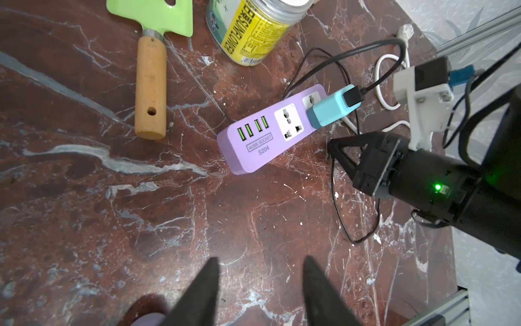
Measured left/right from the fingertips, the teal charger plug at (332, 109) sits 8 cm to the right.
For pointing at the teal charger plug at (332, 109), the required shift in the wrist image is up.
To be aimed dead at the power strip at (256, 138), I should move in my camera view up.
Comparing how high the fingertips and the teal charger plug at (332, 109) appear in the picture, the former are lower.
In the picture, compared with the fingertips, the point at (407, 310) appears lower.
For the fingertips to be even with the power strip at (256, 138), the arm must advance 11 cm.
